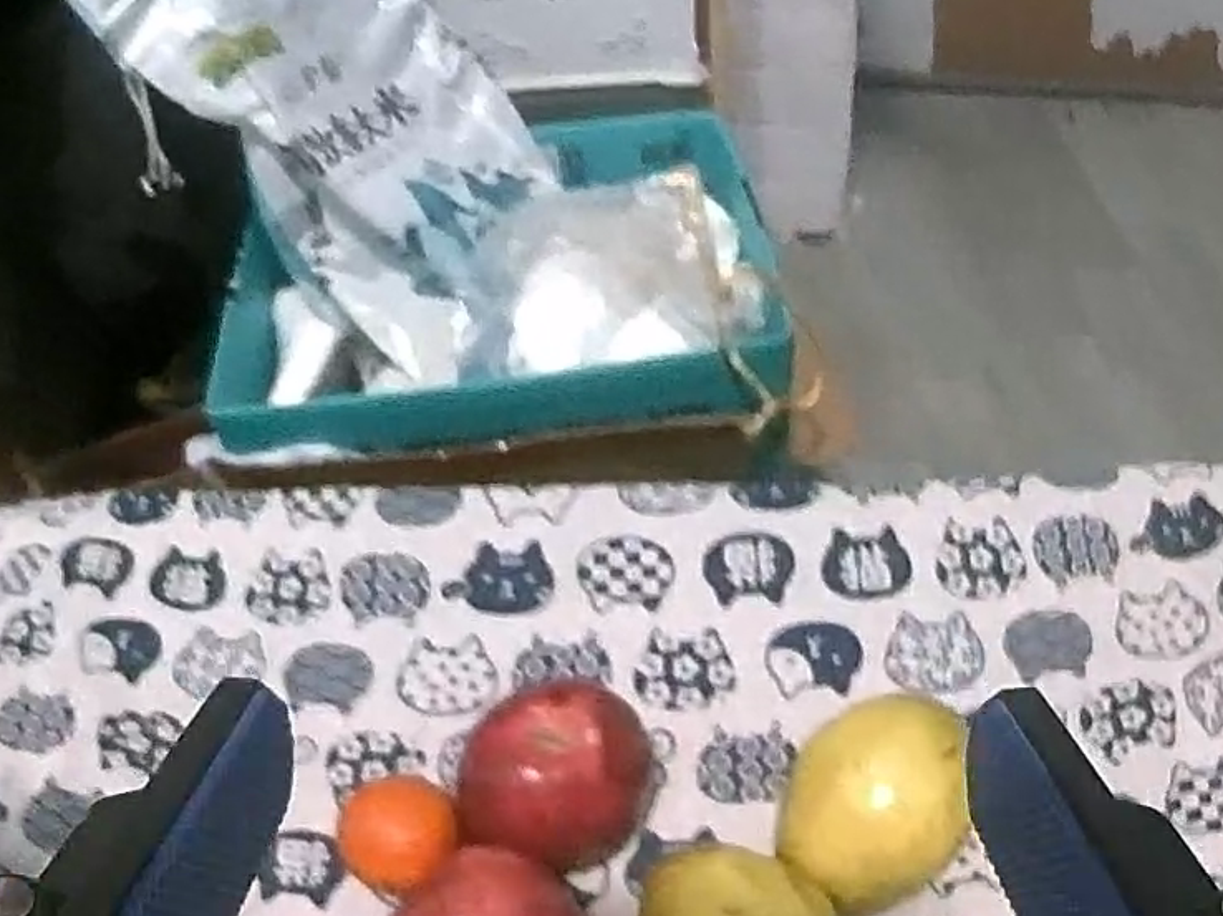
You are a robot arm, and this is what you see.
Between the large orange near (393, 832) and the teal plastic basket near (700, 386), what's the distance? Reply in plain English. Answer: It comes to 32.4 cm.
